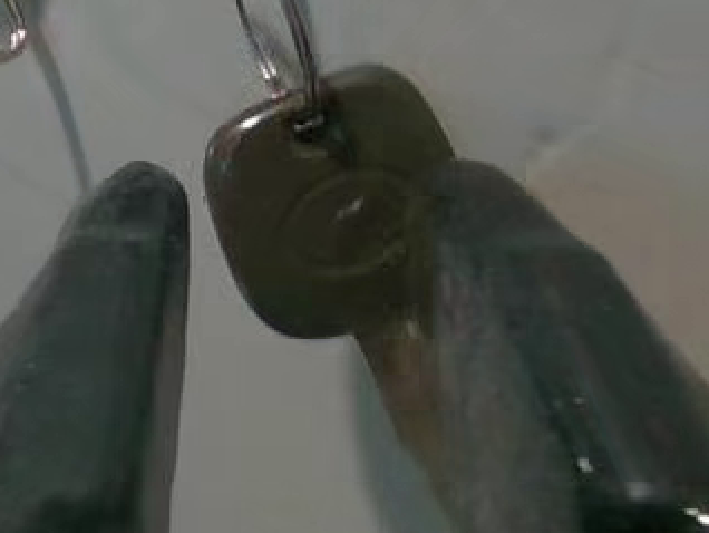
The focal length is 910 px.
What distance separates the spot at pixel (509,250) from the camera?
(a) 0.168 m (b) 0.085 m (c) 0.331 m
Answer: b
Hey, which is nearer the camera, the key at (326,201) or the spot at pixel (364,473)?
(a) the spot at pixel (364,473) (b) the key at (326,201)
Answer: b
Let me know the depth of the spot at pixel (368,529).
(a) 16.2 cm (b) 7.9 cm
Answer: a
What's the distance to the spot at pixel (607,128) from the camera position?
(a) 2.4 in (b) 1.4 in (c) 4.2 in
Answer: c
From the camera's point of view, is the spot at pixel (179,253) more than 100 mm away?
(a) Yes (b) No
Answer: b
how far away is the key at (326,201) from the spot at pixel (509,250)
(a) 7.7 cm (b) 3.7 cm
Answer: b
